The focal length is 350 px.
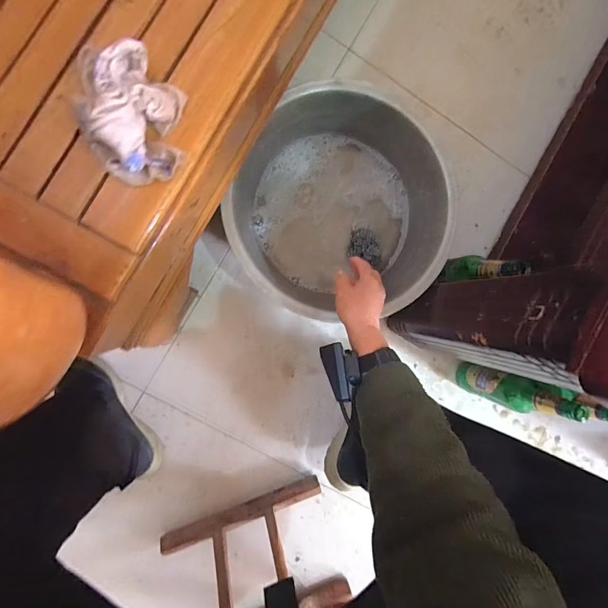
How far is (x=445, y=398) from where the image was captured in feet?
2.566

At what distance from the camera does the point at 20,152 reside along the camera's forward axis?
1.075 ft

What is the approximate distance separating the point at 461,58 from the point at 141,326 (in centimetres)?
89.8

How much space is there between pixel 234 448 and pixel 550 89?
1.074 m

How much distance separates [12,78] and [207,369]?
52.3 centimetres

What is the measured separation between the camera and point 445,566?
27.7cm

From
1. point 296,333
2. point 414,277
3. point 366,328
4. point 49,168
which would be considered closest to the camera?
point 49,168

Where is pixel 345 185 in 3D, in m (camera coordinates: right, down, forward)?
(0.084, -0.238, 0.703)

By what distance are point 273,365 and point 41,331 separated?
0.547 metres

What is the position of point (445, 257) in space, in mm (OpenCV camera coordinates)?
(256, -84, 629)

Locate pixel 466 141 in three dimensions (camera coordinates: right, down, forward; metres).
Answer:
(0.342, -0.341, 0.734)

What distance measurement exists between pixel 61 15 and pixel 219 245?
0.400 m

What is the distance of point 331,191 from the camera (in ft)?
2.289

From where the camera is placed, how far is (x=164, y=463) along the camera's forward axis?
687 millimetres

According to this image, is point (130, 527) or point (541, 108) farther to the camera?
point (541, 108)

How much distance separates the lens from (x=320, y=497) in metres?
0.746

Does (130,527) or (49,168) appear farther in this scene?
(130,527)

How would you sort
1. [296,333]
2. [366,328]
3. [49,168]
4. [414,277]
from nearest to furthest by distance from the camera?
1. [49,168]
2. [366,328]
3. [414,277]
4. [296,333]

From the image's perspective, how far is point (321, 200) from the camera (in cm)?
69.5

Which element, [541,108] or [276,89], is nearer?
[276,89]

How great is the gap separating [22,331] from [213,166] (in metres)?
0.279

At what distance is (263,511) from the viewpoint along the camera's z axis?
675 mm

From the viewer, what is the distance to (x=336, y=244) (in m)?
0.709
